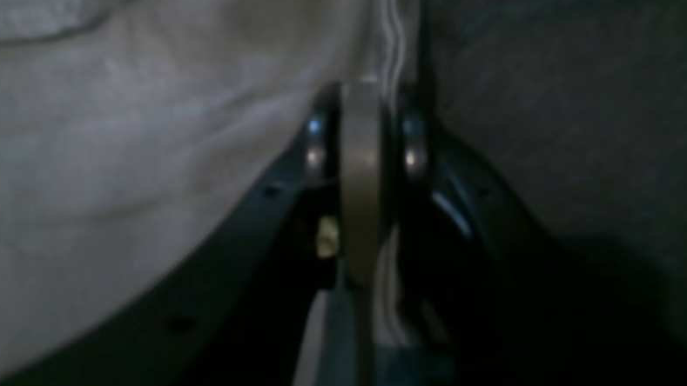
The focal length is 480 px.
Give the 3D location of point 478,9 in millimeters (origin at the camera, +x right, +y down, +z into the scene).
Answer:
(35, -47, 117)

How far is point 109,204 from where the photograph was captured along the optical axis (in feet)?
0.438

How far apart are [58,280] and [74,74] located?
0.196 ft

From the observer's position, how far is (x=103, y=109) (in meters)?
0.133

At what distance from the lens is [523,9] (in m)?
0.114

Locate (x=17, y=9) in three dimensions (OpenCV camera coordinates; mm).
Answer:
(-92, -53, 138)

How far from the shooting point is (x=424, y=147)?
92 mm

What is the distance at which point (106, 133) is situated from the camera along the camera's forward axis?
0.436 ft

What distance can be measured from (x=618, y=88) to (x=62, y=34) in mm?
148

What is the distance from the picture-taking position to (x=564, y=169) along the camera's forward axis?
0.113m

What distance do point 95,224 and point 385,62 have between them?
0.090 metres

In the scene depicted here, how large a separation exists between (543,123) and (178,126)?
0.094m

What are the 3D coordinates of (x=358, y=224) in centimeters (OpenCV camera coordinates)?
(0.3, 0.6, 9.2)

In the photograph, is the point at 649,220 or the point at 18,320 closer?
the point at 649,220

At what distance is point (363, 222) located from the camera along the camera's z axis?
0.301 feet

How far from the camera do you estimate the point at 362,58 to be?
4.58 inches

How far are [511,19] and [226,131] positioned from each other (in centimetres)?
7.8

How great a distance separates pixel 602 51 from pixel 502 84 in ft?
0.082

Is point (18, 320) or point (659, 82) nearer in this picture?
point (659, 82)

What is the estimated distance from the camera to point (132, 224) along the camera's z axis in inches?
5.23
